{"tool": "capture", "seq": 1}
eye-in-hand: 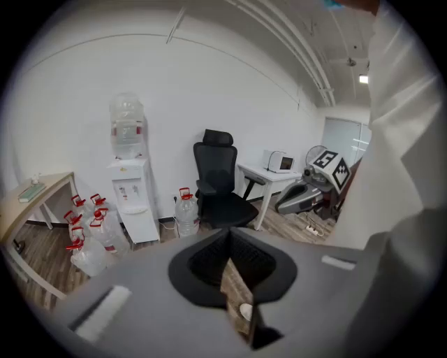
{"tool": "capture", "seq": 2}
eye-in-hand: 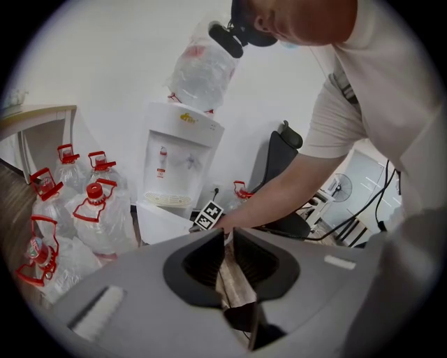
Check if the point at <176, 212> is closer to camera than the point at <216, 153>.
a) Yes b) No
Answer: a)
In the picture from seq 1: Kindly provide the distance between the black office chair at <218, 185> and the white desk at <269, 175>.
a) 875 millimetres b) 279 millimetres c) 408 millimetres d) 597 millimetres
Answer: d)
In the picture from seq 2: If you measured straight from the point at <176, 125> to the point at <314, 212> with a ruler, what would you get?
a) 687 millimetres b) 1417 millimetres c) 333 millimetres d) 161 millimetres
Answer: b)
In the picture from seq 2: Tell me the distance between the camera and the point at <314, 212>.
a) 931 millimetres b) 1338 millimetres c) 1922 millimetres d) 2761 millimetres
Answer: a)
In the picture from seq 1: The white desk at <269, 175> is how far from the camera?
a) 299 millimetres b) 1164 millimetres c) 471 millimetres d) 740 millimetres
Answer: b)
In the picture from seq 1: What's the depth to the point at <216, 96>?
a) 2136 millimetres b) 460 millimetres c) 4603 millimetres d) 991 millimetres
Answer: d)
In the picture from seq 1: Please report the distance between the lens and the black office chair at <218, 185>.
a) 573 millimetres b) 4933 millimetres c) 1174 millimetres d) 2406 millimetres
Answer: c)
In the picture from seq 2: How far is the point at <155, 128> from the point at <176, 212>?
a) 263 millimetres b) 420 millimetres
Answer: b)
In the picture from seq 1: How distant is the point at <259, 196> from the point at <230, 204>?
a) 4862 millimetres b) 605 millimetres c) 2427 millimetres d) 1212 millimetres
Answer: d)
